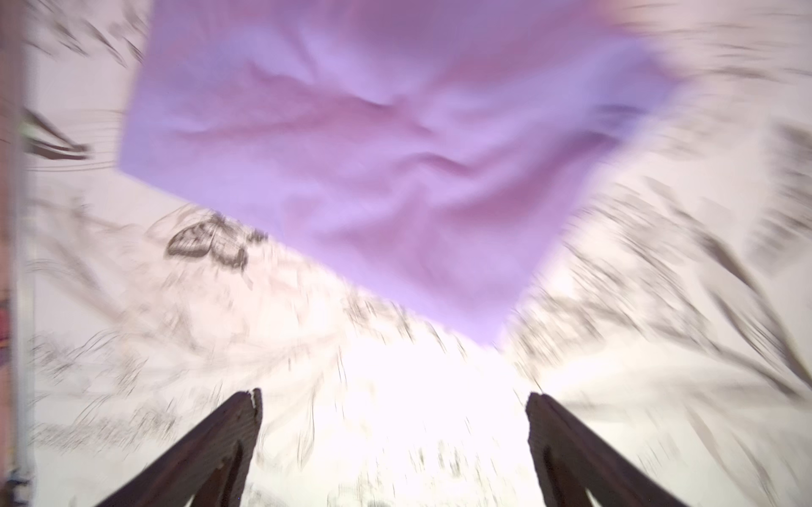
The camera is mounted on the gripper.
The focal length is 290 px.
In image space, the end effector points at the lavender cloth at (401, 132) after moving up.
The lateral move that lines the hand up with the lavender cloth at (401, 132) is 5 millimetres to the right.
In this image, the depth of the lavender cloth at (401, 132) is roughly 175 millimetres.
